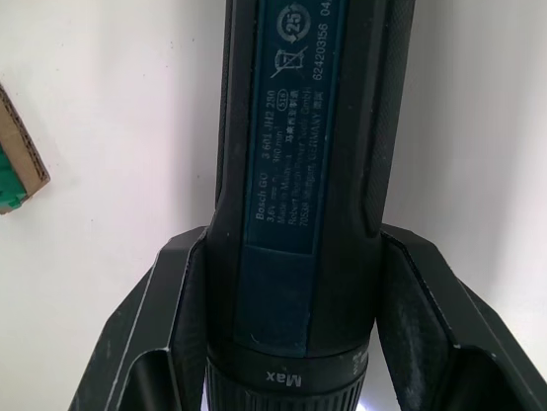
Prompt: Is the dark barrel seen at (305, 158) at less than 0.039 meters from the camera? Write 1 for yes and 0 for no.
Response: 0

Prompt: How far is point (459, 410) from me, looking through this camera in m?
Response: Around 0.062 meters.

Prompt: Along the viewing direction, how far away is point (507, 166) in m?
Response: I'd estimate 0.093 meters.

